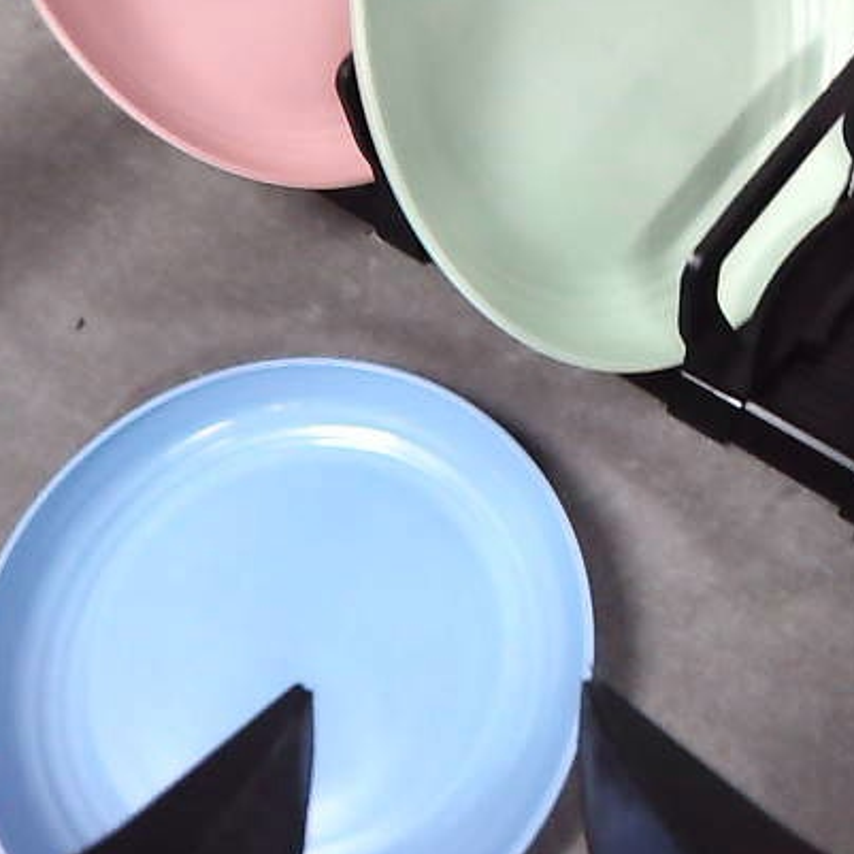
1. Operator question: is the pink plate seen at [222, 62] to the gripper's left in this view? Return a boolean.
True
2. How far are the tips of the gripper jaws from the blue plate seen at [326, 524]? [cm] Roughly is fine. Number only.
21
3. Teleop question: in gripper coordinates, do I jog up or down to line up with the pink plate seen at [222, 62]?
up
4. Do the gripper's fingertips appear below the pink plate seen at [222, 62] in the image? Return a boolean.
True
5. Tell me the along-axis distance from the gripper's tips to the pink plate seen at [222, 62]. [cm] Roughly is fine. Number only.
29
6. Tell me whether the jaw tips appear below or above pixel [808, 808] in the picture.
Above
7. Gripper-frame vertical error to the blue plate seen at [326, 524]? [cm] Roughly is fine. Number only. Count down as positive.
6
